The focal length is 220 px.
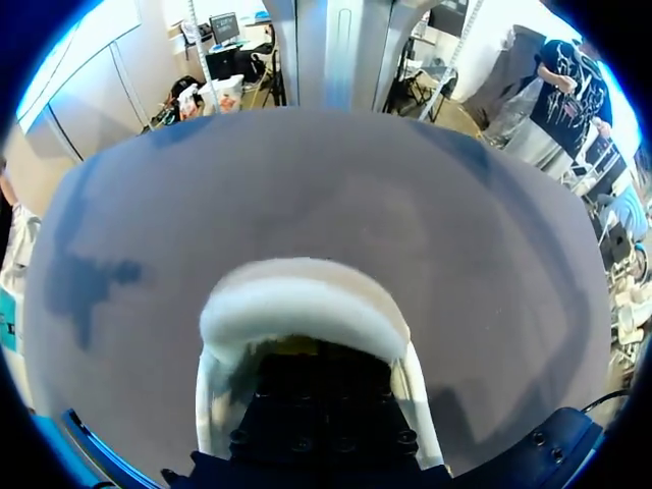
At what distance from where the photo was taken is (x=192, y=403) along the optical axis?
11.0cm

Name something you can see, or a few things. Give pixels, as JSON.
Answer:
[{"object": "padded heel collar", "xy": [301, 307]}]

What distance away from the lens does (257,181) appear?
7.73 inches

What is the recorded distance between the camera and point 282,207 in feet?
0.604

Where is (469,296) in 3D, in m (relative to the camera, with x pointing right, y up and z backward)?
(0.126, -0.042, -0.155)

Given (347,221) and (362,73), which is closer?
(347,221)

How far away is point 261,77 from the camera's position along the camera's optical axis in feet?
5.442

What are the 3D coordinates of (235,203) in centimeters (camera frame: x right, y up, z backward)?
(-8.2, 4.3, -18.5)

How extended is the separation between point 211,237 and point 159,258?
0.060 meters

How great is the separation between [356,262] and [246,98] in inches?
90.05

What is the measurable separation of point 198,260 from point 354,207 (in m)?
0.143

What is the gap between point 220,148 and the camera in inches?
8.66

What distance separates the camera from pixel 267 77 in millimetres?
1676

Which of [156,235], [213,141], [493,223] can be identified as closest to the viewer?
[156,235]

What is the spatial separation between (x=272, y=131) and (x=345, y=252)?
0.179m

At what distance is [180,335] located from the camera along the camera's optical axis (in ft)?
0.436

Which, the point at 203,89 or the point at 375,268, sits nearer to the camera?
the point at 375,268

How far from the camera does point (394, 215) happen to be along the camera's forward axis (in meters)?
0.185
